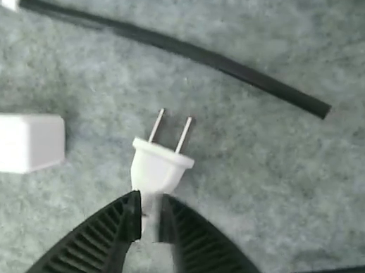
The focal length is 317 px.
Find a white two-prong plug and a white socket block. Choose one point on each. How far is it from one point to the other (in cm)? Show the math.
White two-prong plug: at (161, 164), depth: about 12.3 cm
White socket block: at (1, 142), depth: about 11.5 cm
Difference across the image: about 5.8 cm
Depth difference = 12.3 - 11.5 = 0.8 cm
Distance = sqrt(difference across the image^2 + depth difference^2) = sqrt(5.8^2 + 0.8^2) = 5.9 cm
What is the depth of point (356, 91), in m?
0.12
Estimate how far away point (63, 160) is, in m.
0.14
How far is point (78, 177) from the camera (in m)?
0.14
